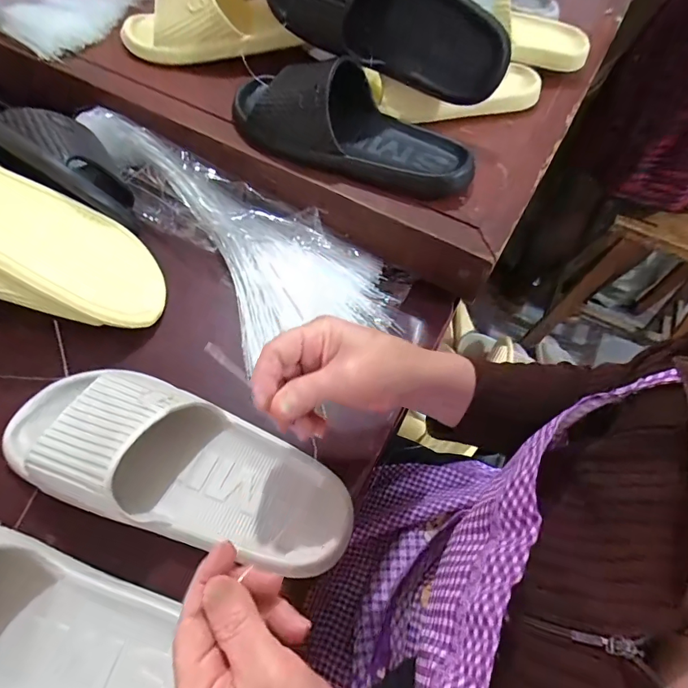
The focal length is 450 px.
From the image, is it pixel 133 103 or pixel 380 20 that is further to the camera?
pixel 133 103

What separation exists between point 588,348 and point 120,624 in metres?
1.458

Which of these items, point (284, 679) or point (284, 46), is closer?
point (284, 679)

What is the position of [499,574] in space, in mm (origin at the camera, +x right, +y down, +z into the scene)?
(75, 111, 216)

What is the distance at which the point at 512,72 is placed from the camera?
56.7 centimetres

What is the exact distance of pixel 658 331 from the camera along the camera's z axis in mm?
1277

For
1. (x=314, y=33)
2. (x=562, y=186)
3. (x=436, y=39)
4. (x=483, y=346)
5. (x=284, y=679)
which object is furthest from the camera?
(x=483, y=346)

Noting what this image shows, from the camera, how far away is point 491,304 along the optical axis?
4.594 ft

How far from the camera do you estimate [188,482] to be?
13.96 inches

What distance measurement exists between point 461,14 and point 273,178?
0.766ft

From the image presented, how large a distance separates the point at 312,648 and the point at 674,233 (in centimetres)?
106.6

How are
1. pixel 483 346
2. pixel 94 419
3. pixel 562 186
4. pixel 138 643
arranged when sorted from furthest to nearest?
pixel 483 346
pixel 562 186
pixel 94 419
pixel 138 643

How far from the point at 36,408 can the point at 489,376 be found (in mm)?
374

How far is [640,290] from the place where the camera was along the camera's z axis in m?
1.428

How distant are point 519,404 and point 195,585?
0.265m

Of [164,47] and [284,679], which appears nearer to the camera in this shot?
[284,679]

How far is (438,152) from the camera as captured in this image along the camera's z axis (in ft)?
1.542

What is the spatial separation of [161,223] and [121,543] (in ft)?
1.123

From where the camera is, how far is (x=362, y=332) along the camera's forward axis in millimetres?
307

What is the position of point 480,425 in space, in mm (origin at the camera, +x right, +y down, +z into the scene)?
(115, 68, 375)

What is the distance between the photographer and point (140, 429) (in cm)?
31.5

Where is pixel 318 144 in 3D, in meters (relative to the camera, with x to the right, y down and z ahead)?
(-0.025, -0.201, 0.448)

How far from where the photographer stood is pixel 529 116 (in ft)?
1.862
